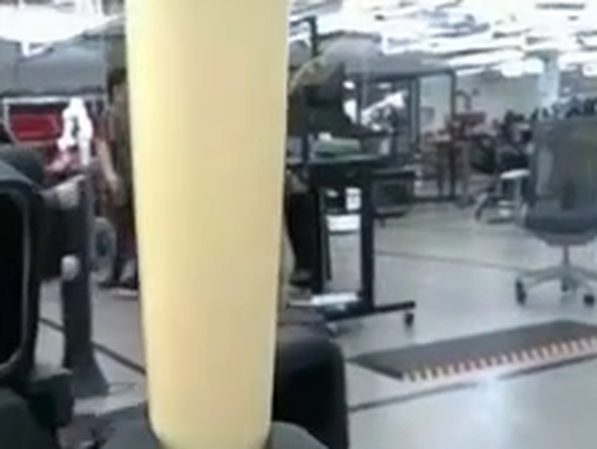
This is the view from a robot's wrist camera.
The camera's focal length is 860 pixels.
**Given pixel 388,423 and pixel 27,293, return the one farther from the camera.**
pixel 388,423

**If you stretched a string from pixel 388,423 straight to pixel 325,25, how long would it be?**
about 10.4 feet

**Find the distance between pixel 404,229 and the camera.**
about 20.3 feet

**Tell me how far it is between pixel 489,179 and pixel 27,293.**
about 20.0 feet

**Tell me the distance from the viewpoint to pixel 489,179.**
about 20.2 feet

**depth from camera for pixel 585,78**
about 20.0 feet

